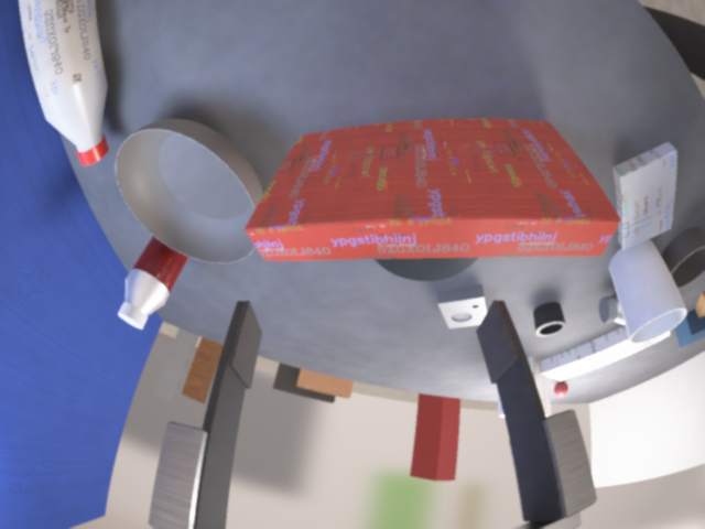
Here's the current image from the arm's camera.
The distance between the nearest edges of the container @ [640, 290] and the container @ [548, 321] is 73mm.
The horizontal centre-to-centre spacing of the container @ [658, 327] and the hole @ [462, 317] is 208mm.
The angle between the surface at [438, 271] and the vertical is 90°.
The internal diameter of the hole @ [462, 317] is 24mm.
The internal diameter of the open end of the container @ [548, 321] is 31mm.
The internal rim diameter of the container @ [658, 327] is 64mm.
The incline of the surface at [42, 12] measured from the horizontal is 37°.
